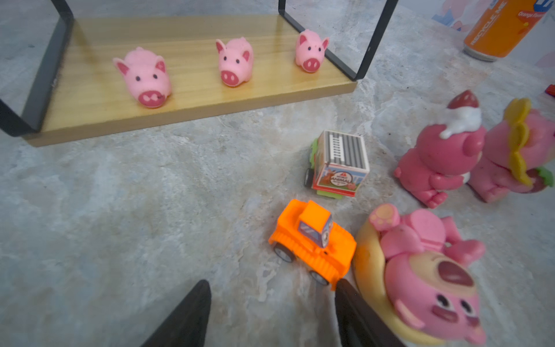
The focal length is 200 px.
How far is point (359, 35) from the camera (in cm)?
33.5
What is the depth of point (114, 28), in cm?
22.8
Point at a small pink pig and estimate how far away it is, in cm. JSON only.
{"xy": [141, 68], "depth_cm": 14.3}
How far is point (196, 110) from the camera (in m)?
0.168
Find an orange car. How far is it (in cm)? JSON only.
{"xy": [307, 236], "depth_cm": 9.7}
